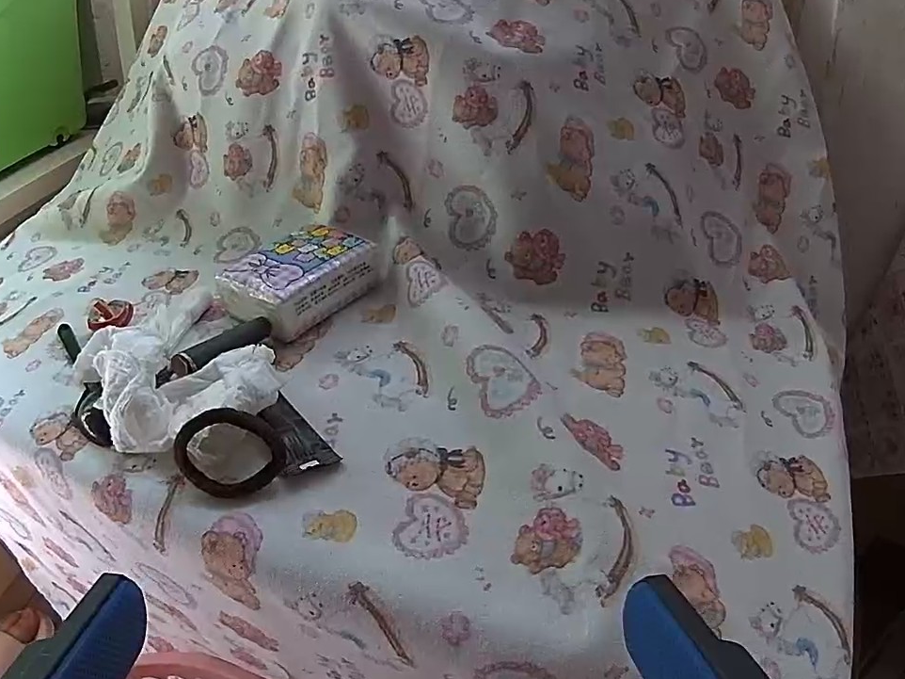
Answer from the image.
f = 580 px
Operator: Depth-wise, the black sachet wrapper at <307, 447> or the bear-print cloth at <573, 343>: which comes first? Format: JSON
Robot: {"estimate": "black sachet wrapper"}
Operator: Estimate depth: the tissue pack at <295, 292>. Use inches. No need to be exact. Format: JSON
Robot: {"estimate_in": 10}
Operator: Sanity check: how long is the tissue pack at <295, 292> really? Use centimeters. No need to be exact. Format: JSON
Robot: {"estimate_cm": 8}
